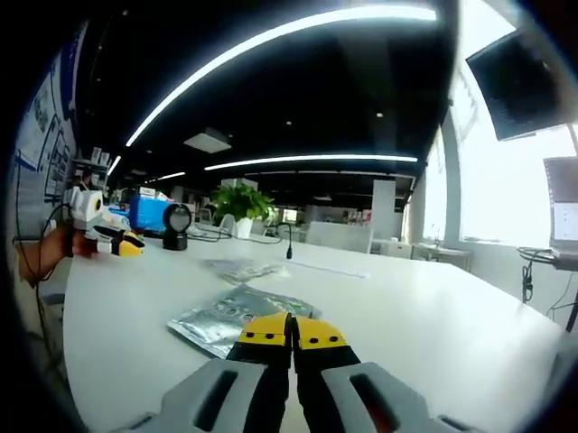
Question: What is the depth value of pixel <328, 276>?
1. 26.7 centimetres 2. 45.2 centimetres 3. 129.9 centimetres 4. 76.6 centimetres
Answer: 2

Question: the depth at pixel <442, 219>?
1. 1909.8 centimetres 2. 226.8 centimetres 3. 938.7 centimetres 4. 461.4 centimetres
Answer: 2

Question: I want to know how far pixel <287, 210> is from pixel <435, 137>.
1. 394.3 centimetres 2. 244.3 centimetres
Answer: 1

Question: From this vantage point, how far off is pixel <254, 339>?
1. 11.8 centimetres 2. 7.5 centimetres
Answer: 2

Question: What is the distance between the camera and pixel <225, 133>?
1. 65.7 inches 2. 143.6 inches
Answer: 2

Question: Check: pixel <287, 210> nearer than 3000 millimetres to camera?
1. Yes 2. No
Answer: 2

